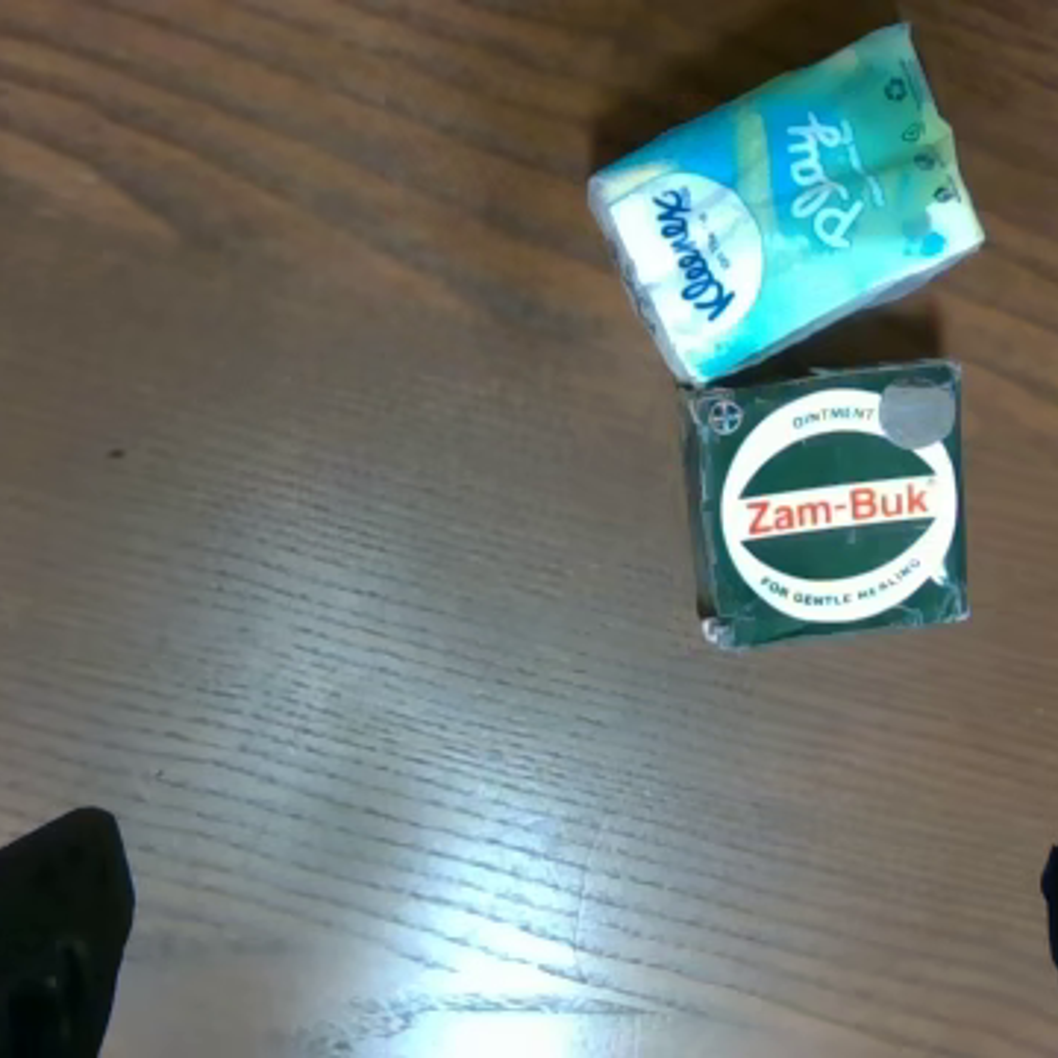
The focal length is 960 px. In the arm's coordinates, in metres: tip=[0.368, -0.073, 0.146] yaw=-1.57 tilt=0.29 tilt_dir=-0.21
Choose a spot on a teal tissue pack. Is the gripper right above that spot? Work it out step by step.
Teal tissue pack: pixel (786, 210)
Where the gripper would land: (538, 557)
Error right in the picture ≈ 0.051 m
Error up in the picture ≈ 0.082 m
Picture right, in the arm's axes = (cos(yaw), sin(yaw)) = (cos(-1.57), sin(-1.57)) = (0.001, -1.000)
Picture up, in the arm's axes = (-sin(yaw), cos(yaw)) = (1.000, 0.001)
Move = error right × picture right + error up × picture up = 0.051 × (0.001, -1.000) + 0.082 × (1.000, 0.001) = (0.082, -0.051) m
Goal = tip + move = (0.368, -0.073) + (0.082, -0.051) = (0.450, -0.124) m
Length of the move = √(0.082² + (-0.051)²) = 0.097 m
Lined up (within 0.02 m)? 0.097 ≥ 0.02, so no
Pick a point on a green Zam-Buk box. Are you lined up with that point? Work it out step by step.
Green Zam-Buk box: pixel (824, 471)
Where the gripper would land: (538, 557)
Error right in the picture ≈ 0.066 m
Error up in the picture ≈ 0.025 m
Picture right, in the arm's axes = (cos(yaw), sin(yaw)) = (cos(-1.57), sin(-1.57)) = (0.001, -1.000)
Picture up, in the arm's axes = (-sin(yaw), cos(yaw)) = (1.000, 0.001)
Move = error right × picture right + error up × picture up = 0.066 × (0.001, -1.000) + 0.025 × (1.000, 0.001) = (0.025, -0.066) m
Goal = tip + move = (0.368, -0.073) + (0.025, -0.066) = (0.393, -0.139) m
Length of the move = √(0.025² + (-0.066)²) = 0.071 m
Lined up (within 0.02 m)? 0.071 ≥ 0.02, so no
